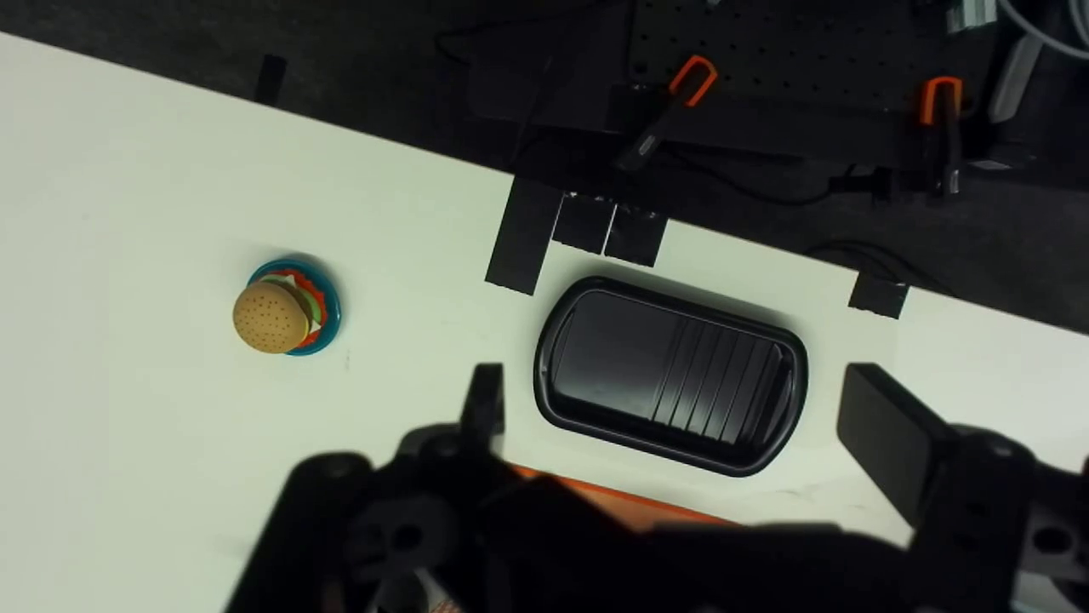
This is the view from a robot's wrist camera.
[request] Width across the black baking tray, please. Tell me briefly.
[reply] I'd say 15.1 cm.
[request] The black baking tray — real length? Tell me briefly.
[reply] Maybe 26.1 cm.
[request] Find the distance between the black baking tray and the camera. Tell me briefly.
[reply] 61.7 cm.
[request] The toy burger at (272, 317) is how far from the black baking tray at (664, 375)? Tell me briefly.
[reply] Around 37.5 cm, point to point.
